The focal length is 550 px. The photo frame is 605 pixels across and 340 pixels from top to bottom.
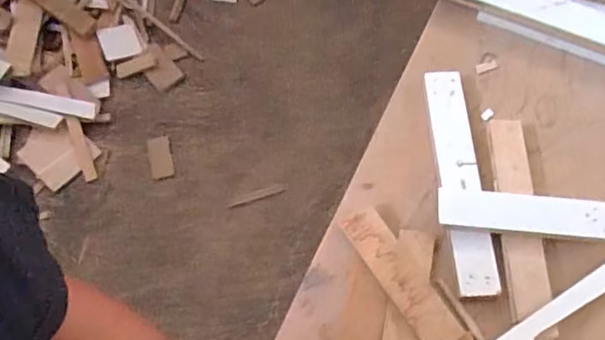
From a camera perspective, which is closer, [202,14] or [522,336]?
[522,336]

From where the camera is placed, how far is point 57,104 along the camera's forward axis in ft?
5.165

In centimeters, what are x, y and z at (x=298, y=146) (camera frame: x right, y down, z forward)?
(-1.1, -6.6, 153.0)

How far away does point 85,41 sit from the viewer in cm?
170.7

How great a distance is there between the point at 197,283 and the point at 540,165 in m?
0.976

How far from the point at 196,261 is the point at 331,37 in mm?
730

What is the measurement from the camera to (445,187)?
2.072ft

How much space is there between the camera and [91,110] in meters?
1.572

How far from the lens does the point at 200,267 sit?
143.9 cm

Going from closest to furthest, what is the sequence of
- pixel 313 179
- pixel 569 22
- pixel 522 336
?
pixel 522 336 → pixel 569 22 → pixel 313 179

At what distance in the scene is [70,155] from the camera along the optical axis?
1.565 metres

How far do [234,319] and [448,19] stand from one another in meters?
0.933

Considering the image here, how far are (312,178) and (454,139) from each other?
82.1 centimetres

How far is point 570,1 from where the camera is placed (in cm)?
72.7

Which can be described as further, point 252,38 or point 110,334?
point 252,38

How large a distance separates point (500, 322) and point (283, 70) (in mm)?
1147

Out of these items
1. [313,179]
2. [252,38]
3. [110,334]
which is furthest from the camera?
[252,38]

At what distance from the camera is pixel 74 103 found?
1574 mm

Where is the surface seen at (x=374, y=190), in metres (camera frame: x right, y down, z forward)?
(0.088, 0.025, 0.670)

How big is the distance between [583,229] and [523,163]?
0.350ft

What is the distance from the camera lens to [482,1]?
0.735 m

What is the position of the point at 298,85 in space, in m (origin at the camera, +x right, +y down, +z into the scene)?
(-0.011, -0.243, 1.599)

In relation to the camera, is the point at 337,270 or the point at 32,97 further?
the point at 32,97
